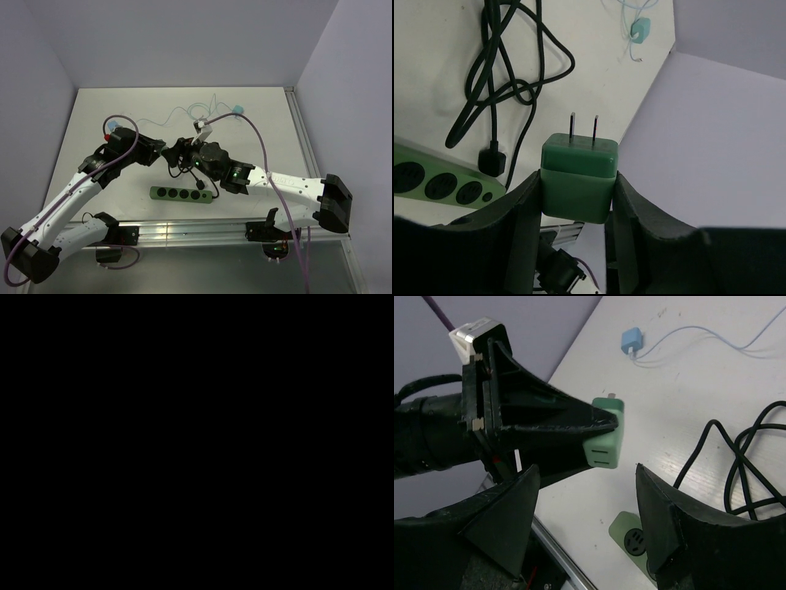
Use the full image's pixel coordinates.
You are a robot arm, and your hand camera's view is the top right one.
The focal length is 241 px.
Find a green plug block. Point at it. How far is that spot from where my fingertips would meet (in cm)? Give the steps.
Where the fingertips would meet: pixel (579, 177), depth: about 14.9 cm
Green plug block: pixel (579, 175), depth: about 12.5 cm
Forward = object depth - fingertip depth = 12.5 - 14.9 = -2.4 cm
Right of the fingertips: about 0.1 cm
Down from the fingertips: about -0.4 cm
Total distance = sqrt(forward^2 + right^2 + down^2) = sqrt((-2.4)^2 + 0.1^2 + (-0.4)^2) = 2.4 cm
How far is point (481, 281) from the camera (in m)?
0.07
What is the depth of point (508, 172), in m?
0.42
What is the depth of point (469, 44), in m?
0.27
